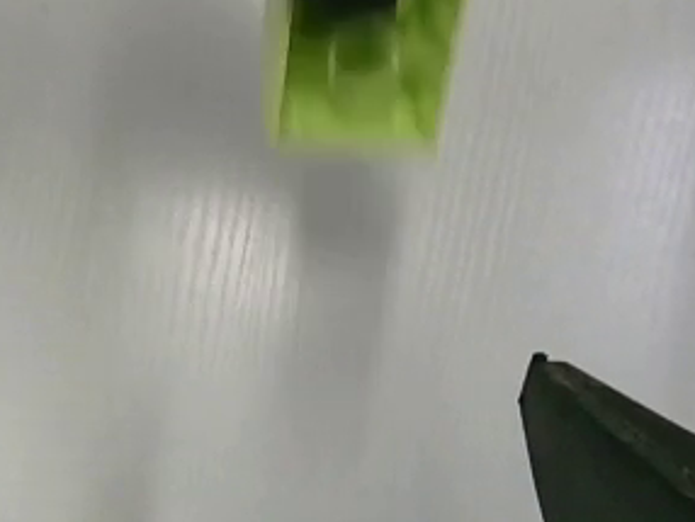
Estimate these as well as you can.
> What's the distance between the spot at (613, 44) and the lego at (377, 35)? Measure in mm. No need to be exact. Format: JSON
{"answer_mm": 207}
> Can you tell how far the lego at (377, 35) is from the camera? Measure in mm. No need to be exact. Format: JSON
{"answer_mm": 170}
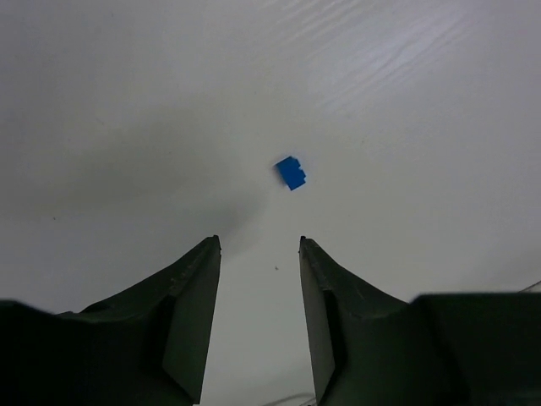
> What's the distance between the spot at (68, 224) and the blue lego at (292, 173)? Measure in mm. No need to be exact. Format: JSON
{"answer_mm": 120}
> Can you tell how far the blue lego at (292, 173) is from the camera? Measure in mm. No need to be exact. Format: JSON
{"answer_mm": 182}
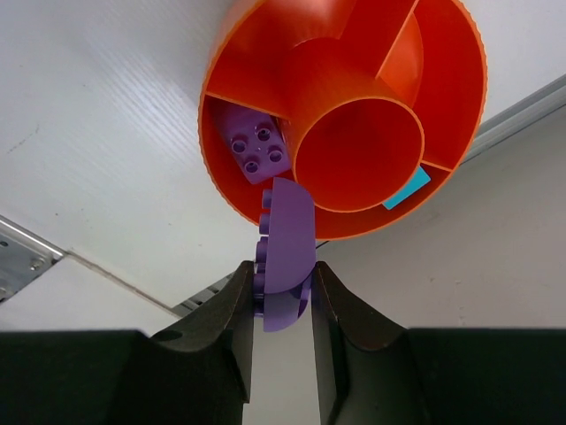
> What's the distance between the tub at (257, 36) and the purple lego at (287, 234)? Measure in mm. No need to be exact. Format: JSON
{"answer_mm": 132}
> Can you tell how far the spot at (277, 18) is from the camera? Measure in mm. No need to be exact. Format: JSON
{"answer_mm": 202}
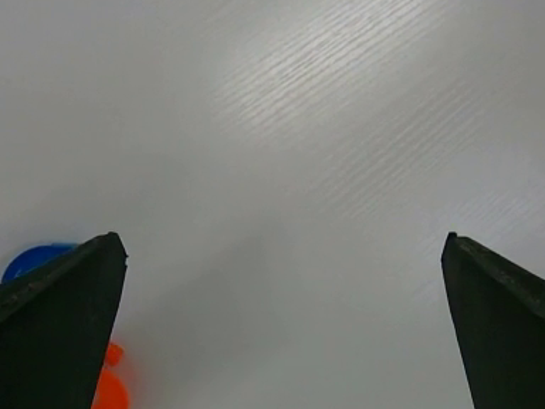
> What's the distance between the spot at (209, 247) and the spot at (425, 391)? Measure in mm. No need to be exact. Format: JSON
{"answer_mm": 172}
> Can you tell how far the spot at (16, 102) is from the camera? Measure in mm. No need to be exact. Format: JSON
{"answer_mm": 316}
